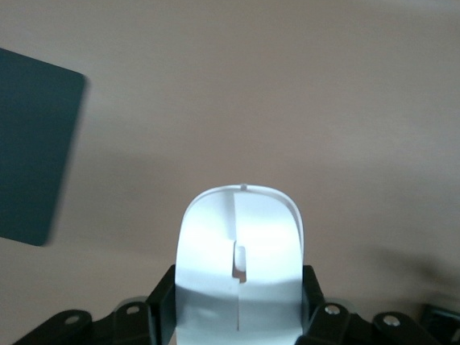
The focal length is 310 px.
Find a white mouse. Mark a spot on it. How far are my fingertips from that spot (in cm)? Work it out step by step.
Where the fingertips would meet: at (240, 290), depth ≈ 16.4 cm
White mouse: at (240, 275), depth ≈ 13.2 cm
Ahead = object depth − fingertip depth = 13.2 − 16.4 = -3.2 cm
Right of the fingertips ≈ 0.2 cm
Down from the fingertips ≈ -1.9 cm
Straight-line distance = √(ahead² + right² + down²) = √((-3.2)² + 0.2² + (-1.9)²) = 3.7 cm
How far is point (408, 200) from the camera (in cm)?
39.4
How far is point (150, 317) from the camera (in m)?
0.109
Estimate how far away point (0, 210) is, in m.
0.357
